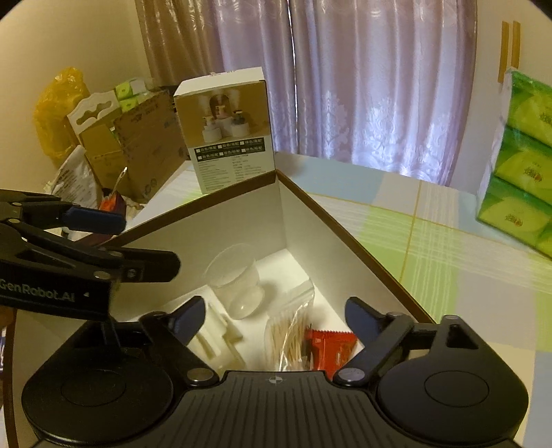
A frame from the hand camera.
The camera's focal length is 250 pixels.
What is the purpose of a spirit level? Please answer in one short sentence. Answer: A spirit level is used to check whether a surface is horizontal or vertical.
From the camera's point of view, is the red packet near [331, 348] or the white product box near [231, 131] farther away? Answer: The white product box
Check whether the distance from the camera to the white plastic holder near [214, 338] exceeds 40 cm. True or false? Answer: False
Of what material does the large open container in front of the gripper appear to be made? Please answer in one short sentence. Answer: It appears to be made of cardboard.
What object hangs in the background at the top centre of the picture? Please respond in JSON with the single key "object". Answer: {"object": "curtain"}
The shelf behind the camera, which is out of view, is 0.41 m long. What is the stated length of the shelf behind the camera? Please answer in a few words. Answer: 0.41 m
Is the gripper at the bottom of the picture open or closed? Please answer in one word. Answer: Open
